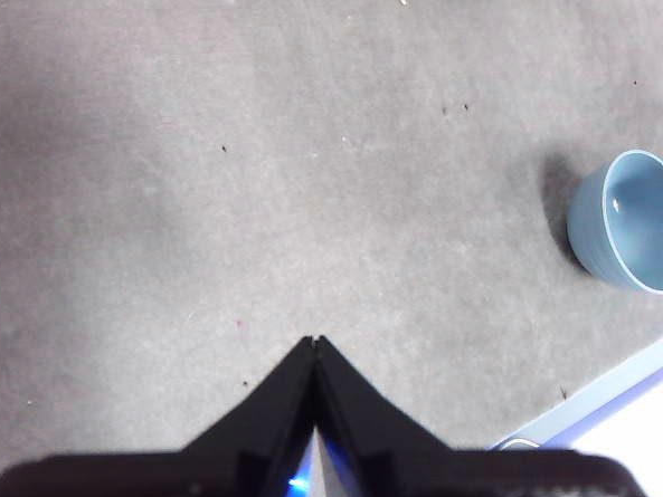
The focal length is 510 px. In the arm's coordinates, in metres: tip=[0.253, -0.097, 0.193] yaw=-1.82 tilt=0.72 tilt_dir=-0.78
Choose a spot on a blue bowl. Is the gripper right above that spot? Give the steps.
Blue bowl: pixel (602, 239)
Where the gripper would land: (183, 377)
Offset right in the image ≈ 0.304 m
Offset up in the image ≈ 0.100 m
Image right, in the arm's axes = (cos(yaw), sin(yaw)) = (cos(-1.82), sin(-1.82)) = (-0.247, -0.969)
Image up, in the arm's axes = (-sin(yaw), cos(yaw)) = (0.969, -0.247)
Move = offset right · image right + offset up · image up = 0.304 · (-0.247, -0.969) + 0.100 · (0.969, -0.247) = (0.022, -0.319) m
Target = tip + move = (0.253, -0.097) + (0.022, -0.319) = (0.275, -0.416) m
Length of the move = √(0.022² + (-0.319)²) = 0.320 m
Lined up (within 0.02 m)? 0.320 ≥ 0.02, so no
